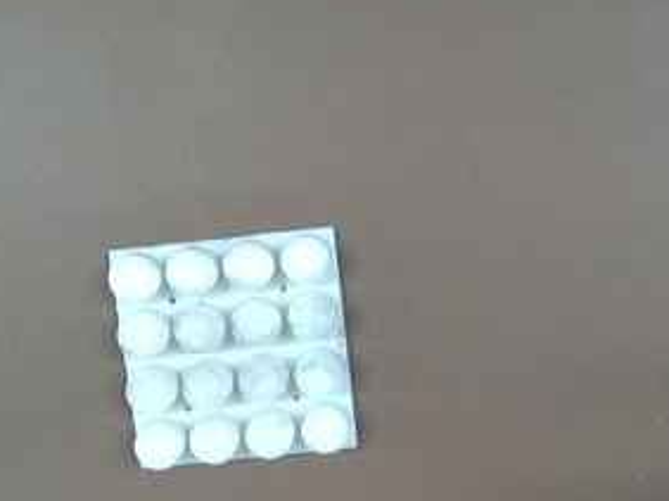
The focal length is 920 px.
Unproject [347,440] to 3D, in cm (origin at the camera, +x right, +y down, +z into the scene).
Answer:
(0.8, 11.0, 52.3)

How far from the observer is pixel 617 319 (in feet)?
1.692

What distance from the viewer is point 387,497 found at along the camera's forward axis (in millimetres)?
530

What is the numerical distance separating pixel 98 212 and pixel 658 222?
12.38 inches

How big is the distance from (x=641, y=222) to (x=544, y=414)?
0.399ft

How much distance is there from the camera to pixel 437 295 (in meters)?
0.521

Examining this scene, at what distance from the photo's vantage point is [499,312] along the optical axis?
1.705 feet

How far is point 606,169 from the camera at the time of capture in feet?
1.677

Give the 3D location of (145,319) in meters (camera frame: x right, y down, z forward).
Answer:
(-0.104, 0.039, 0.512)

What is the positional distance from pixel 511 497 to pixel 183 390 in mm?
200

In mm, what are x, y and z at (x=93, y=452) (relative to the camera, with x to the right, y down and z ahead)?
(-142, 119, 538)

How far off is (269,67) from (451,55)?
0.327ft

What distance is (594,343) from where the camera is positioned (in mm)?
517

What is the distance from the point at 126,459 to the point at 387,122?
0.247 m

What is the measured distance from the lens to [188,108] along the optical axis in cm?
52.3

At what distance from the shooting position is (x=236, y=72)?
52.0 cm

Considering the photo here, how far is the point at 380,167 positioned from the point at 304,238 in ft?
0.191

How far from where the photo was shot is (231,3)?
0.517 m
